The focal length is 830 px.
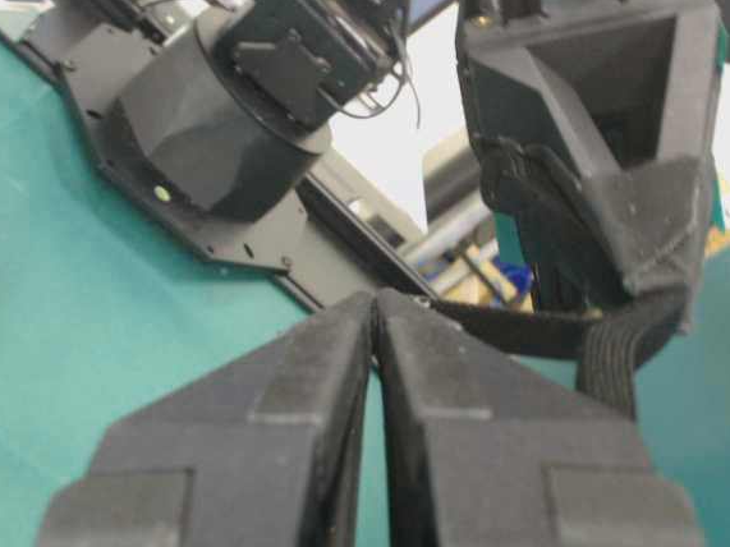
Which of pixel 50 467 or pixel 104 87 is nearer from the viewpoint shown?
pixel 50 467

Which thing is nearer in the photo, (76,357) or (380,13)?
(76,357)

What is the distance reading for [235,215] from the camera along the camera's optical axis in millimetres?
548

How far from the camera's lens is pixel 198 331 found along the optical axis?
48.9 cm

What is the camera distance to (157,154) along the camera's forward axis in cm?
51.1

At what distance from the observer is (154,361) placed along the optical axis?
0.443m

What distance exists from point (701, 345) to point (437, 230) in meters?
2.374

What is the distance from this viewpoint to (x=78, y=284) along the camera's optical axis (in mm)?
431

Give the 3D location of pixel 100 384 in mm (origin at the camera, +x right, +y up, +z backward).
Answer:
(-128, -53, -401)

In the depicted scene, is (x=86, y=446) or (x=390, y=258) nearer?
(x=86, y=446)

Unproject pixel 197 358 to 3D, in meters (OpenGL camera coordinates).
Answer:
(-0.095, -0.048, -0.473)

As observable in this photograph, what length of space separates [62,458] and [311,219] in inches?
14.43

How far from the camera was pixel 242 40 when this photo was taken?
0.505m

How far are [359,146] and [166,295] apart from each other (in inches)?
22.34

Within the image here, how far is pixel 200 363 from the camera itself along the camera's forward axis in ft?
1.548

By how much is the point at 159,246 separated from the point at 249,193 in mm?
68

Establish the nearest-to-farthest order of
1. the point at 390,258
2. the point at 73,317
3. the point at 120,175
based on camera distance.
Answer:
the point at 73,317 → the point at 120,175 → the point at 390,258

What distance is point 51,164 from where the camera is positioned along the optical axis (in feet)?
1.550

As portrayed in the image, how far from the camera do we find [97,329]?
1.387 ft

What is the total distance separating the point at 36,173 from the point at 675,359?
0.507 m

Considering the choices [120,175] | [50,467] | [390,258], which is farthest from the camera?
[390,258]

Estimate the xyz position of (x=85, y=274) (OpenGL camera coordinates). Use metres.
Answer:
(-0.148, 0.000, -0.440)

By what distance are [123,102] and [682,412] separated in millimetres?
463
